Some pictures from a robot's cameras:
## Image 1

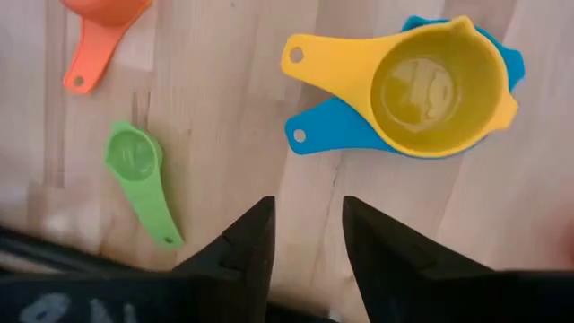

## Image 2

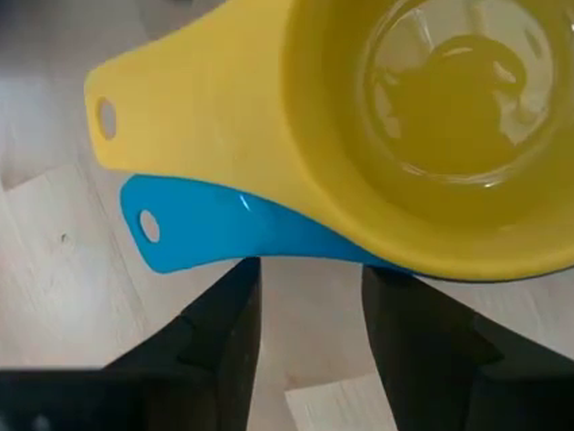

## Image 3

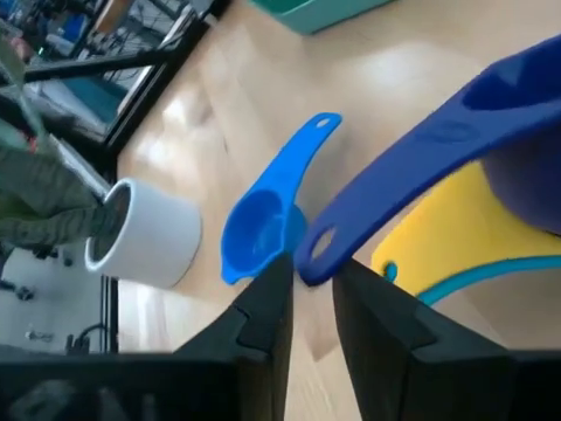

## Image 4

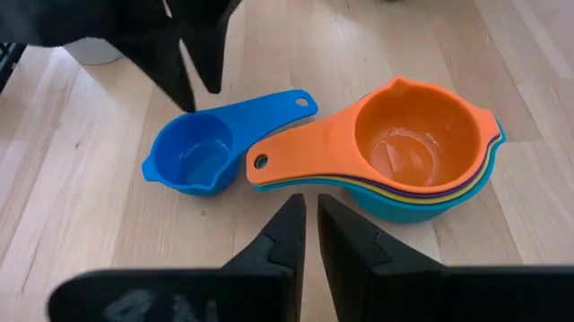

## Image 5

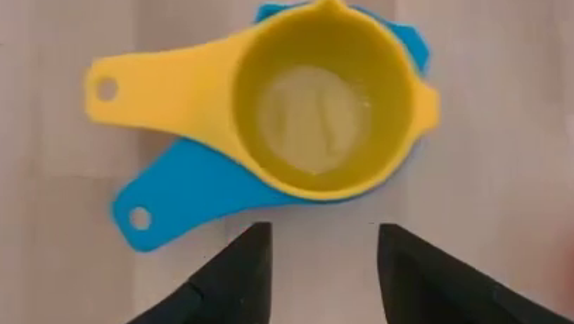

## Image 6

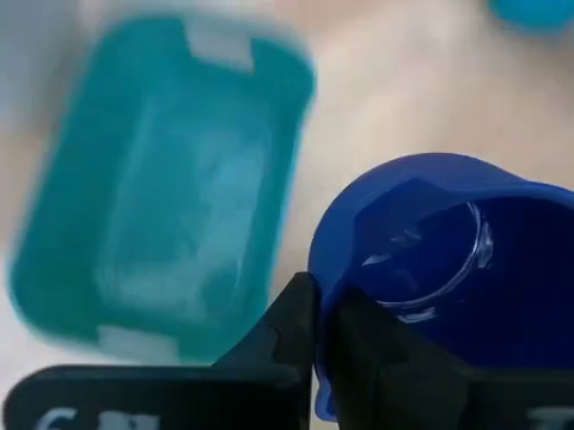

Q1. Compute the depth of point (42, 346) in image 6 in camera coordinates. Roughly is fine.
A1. 21 cm

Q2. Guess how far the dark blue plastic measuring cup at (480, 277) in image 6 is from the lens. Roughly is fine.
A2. 14 cm

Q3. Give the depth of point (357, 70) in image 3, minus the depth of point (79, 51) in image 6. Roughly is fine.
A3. 9 cm

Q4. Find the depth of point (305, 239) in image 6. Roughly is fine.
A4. 24 cm

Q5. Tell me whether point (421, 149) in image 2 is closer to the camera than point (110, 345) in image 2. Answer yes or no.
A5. yes

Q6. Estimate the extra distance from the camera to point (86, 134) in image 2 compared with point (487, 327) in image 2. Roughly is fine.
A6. 10 cm

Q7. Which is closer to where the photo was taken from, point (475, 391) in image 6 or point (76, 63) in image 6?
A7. point (475, 391) in image 6

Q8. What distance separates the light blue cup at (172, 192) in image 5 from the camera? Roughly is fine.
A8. 19 cm

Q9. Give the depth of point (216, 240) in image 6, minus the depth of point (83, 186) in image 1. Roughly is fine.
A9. -7 cm

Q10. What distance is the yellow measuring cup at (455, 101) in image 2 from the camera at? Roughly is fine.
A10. 11 cm

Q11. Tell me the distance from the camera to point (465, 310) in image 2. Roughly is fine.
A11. 8 cm

